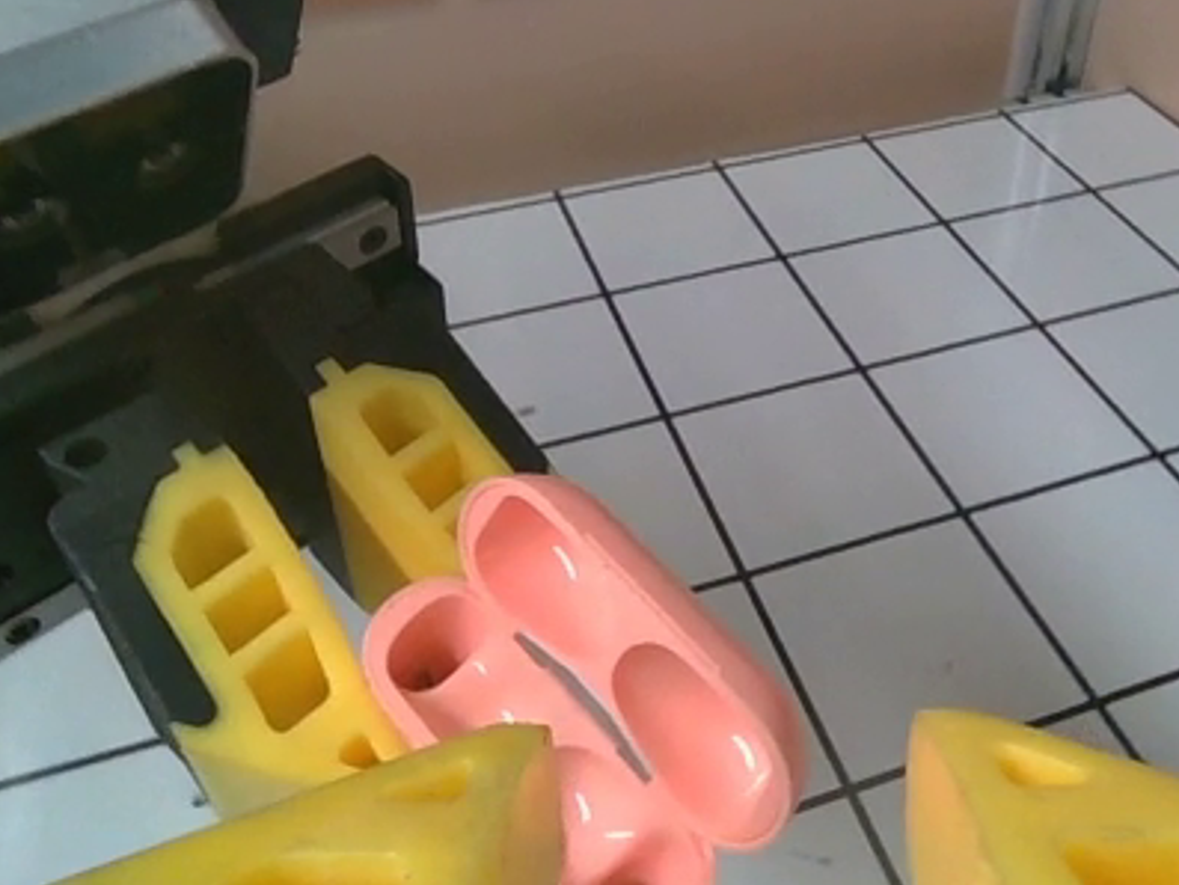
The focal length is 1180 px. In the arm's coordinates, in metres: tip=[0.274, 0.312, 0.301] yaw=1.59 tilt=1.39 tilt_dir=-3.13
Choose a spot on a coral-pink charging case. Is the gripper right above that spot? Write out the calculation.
Coral-pink charging case: at (556, 577)
Spot straight below the gripper: below the picture
Offset right in the picture ≈ -0.022 m
Offset up in the picture ≈ 0.057 m
Picture right, in the arm's axes = (cos(yaw), sin(yaw)) = (cos(1.59), sin(1.59)) = (-0.019, 1.000)
Picture up, in the arm's axes = (-sin(yaw), cos(yaw)) = (-1.000, -0.019)
Move = offset right × picture right + offset up × picture up = -0.022 × (-0.019, 1.000) + 0.057 × (-1.000, -0.019) = (-0.057, -0.023) m
Goal = tip + move = (0.274, 0.312) + (-0.057, -0.023) = (0.217, 0.289) m
Distance to move = √((-0.057)² + (-0.023)²) = 0.061 m
Lined up (within 0.02 m)? 0.061 ≥ 0.02, so no
